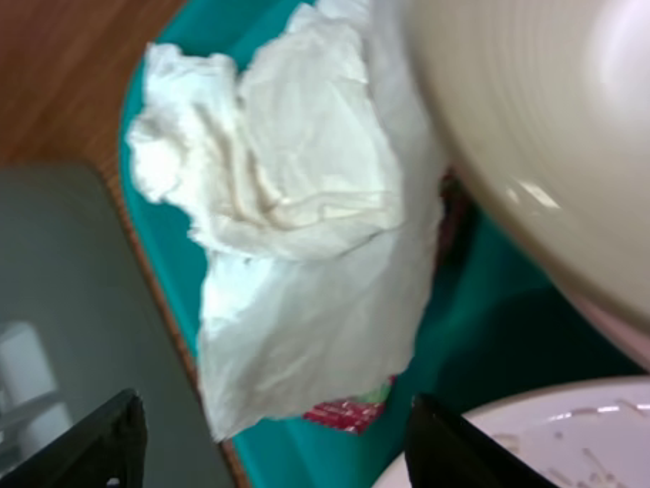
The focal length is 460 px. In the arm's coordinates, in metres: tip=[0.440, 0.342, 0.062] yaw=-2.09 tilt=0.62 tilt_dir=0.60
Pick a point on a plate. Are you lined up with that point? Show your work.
Plate: at (627, 443)
Spot straight below the gripper: (311, 385)
Error right in the picture: about 0.064 m
Error up in the picture: about -0.011 m
Picture right, in the arm's axes = (cos(yaw), sin(yaw)) = (cos(-2.09), sin(-2.09)) = (-0.496, -0.868)
Picture up, in the arm's axes = (-sin(yaw), cos(yaw)) = (0.868, -0.496)
Move = error right * picture right + error up * picture up = 0.064 * (-0.496, -0.868) + (-0.011) * (0.868, -0.496) = (-0.041, -0.050) m
Goal = tip + move = (0.440, 0.342) + (-0.041, -0.050) = (0.399, 0.292) m
Length of the move = sqrt((-0.041)^2 + (-0.050)^2) = 0.065 m
Lined up (within 0.02 m)? 0.065 >= 0.02, so no
